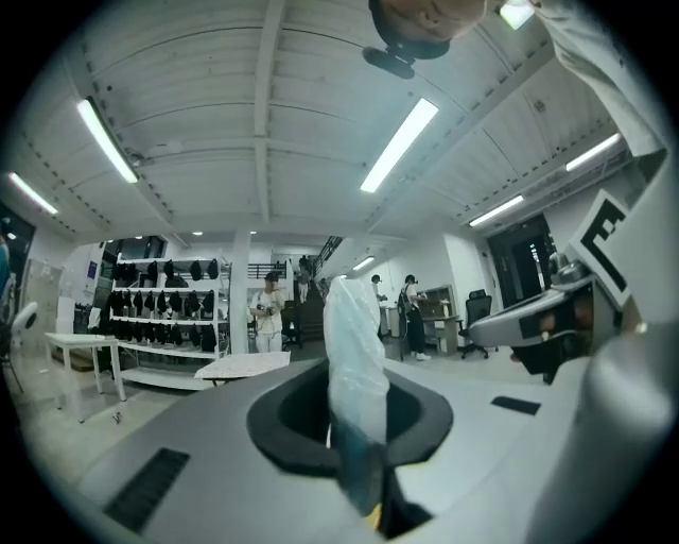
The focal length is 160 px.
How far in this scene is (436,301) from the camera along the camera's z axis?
2.883 meters

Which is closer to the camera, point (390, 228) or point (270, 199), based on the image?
point (270, 199)

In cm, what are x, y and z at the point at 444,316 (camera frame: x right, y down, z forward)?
(189.4, 80.4, 266.1)

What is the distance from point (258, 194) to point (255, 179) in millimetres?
330

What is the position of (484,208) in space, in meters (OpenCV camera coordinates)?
(2.879, -1.314, 2.500)

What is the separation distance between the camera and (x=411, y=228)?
354.3 cm

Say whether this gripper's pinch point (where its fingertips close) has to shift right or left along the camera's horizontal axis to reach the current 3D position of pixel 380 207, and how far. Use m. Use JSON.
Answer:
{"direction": "right", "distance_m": 0.654}

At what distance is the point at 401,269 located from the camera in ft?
12.910

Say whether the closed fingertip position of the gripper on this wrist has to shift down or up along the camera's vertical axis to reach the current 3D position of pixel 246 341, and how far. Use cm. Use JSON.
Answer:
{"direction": "down", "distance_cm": 98.0}

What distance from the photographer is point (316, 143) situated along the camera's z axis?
1.486 m

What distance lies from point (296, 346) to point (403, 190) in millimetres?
3814

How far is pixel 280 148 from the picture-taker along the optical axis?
1.461m

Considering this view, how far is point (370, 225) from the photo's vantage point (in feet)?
9.947

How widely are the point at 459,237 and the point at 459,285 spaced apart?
3.763ft

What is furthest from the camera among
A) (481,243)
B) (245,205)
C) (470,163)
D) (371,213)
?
(481,243)

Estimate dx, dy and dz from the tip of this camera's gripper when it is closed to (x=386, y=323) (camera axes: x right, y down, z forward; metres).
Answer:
(1.156, 1.285, 3.960)

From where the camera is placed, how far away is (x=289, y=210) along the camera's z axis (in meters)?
2.630

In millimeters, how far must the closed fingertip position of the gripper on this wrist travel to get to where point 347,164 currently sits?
2233

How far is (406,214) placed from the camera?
9.721 ft

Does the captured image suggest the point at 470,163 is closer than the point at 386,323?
Yes

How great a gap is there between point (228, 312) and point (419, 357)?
322.1 cm

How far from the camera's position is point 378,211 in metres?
2.755

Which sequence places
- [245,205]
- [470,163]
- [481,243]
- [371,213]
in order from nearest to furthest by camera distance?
[470,163] < [245,205] < [371,213] < [481,243]

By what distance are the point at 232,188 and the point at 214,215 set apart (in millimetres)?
815

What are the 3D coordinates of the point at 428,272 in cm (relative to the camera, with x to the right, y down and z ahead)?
(184.0, -1.5, 322.2)

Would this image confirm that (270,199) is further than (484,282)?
No

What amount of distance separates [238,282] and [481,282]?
4.964m
